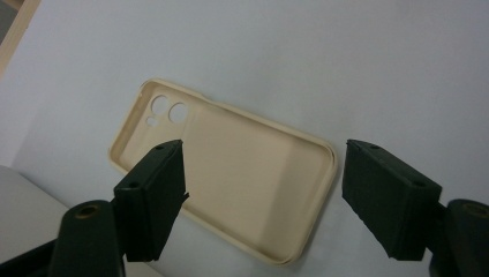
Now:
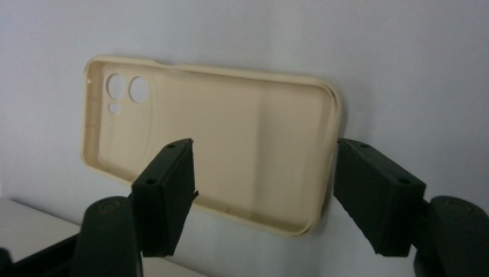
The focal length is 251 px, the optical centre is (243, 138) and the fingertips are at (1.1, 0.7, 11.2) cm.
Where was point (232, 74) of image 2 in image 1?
[258, 120]
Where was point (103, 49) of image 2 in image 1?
[161, 75]
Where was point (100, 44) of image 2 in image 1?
[160, 71]
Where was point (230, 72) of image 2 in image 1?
[257, 118]
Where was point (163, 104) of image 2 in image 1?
[194, 129]
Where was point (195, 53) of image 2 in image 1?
[234, 98]
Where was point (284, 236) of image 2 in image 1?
[266, 262]
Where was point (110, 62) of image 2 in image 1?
[163, 86]
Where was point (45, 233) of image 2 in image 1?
[41, 218]
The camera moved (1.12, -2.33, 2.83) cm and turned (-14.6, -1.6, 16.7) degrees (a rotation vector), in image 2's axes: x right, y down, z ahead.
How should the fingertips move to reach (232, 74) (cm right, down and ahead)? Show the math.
Match in image 1: (258, 120)
Lens distortion: small
Without the rotation = (258, 120) rotated by (14.6, 1.6, -16.7) degrees = (250, 49)
Disparity in y = 49 − 74 = -25 px
Pixels from centre = 49 − 138 = -89 px
Depth = (focal length × move down − pixels from centre × move ahead) ÷ disparity = (251 × (-2.33) − (-89) × 2.83) ÷ (-25) = (-584.83 − (-251.87)) ÷ (-25) = -332.96 ÷ (-25) = 13.3 cm
Right of the camera = (x − centre x) × depth ÷ focal length = (232 − 243) × 13.3 ÷ 251 = -0.6 cm
Down from the camera = (y − centre y) × depth ÷ focal length = (74 − 138) × 13.3 ÷ 251 = -3.4 cm
From the fingertips = (right, down, depth) − fingertips = (-0.6, -3.4, 13.3) − (1.1, 0.7, 11.2) = (-1.7, -4.1, 2.1) cm
Would closing now pinch that exact spot? no
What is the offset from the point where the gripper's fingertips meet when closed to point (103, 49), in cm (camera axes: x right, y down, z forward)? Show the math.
Match in image 1: (161, 75)
Lens distortion: small
Without the rotation = (161, 75) rotated by (14.6, 1.6, -16.7) degrees = (136, 32)
Disparity in x = 136 − 103 = 33 px
Pixels from centre = 136 − 243 = -107 px
Depth = (focal length × move right − pixels from centre × move ahead) ÷ disparity = (251 × 1.12 − (-107) × 2.83) ÷ 33 = (281.12 − (-302.81)) ÷ 33 = 583.93 ÷ 33 = 17.7 cm
Right of the camera ≈ -10.0 cm
Down from the camera ≈ -6.4 cm
From the fingertips = (right, down, depth) − fingertips = (-10.0, -6.4, 17.7) − (1.1, 0.7, 11.2) = (-11.1, -7.1, 6.5) cm
Would closing now pinch that exact spot? no
